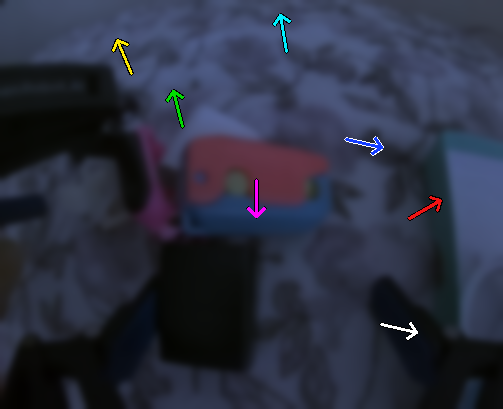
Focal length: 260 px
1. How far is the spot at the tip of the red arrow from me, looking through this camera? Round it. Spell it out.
ten centimetres
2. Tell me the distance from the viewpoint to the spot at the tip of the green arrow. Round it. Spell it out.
nineteen centimetres
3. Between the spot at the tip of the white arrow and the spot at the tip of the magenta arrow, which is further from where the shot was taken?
the spot at the tip of the magenta arrow
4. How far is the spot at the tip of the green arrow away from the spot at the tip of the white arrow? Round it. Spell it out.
twenty-two centimetres
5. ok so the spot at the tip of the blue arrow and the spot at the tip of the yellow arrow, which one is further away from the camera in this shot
the spot at the tip of the yellow arrow
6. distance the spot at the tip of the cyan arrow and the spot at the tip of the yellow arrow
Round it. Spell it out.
twenty-four centimetres
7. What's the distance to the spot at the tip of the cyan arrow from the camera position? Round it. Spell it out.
twenty-four centimetres
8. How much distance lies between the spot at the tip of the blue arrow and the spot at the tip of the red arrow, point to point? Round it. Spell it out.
five centimetres
